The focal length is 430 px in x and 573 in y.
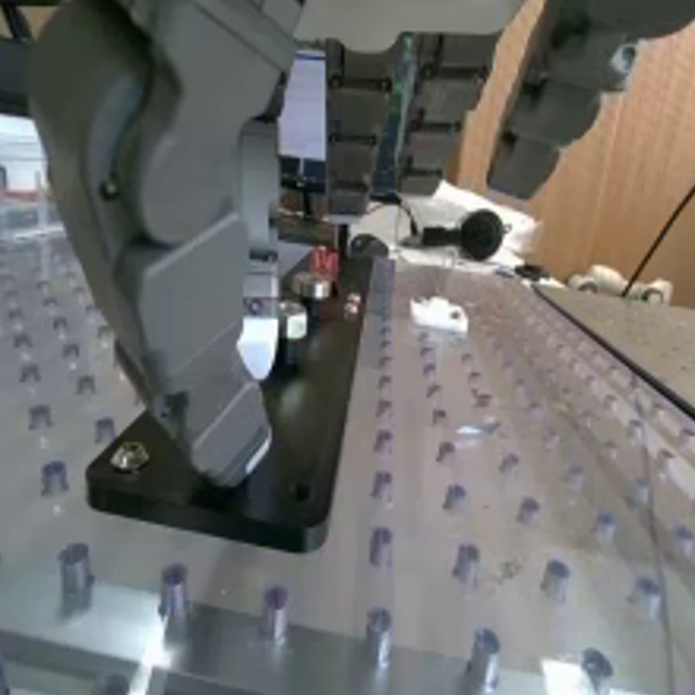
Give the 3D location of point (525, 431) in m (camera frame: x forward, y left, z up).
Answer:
(0.190, -0.079, -0.028)

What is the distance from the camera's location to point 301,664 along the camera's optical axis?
0.296 ft

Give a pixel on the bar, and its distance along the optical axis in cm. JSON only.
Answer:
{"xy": [314, 453], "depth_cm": 14.2}

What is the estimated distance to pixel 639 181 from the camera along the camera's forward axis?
2.49m

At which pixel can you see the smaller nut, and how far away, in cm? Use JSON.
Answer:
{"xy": [127, 456], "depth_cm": 12.6}

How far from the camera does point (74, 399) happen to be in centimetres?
16.6

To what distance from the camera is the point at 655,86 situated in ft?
7.87

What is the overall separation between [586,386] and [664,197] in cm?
295.0

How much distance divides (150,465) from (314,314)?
0.495ft

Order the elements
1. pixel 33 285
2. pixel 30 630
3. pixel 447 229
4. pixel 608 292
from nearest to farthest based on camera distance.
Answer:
pixel 30 630, pixel 33 285, pixel 447 229, pixel 608 292

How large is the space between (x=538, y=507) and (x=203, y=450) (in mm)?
111

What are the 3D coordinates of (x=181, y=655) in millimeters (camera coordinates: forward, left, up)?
(89, 34, -48)

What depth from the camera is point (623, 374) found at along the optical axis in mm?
273

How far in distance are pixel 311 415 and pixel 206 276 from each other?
9.6cm

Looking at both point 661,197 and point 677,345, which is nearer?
point 677,345

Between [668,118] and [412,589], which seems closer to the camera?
[412,589]

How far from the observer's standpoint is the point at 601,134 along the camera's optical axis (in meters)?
2.40

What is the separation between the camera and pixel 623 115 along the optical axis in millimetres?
2412

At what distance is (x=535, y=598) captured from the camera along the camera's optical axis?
0.11 metres
